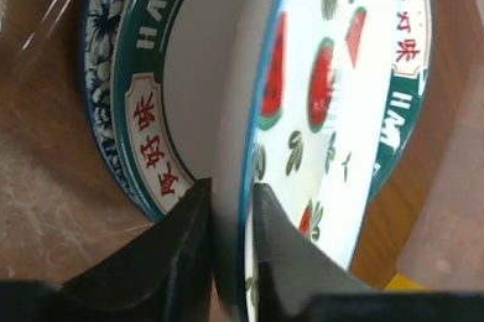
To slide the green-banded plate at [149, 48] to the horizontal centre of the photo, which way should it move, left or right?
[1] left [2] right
2
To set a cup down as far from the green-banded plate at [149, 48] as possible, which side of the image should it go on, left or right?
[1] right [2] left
1
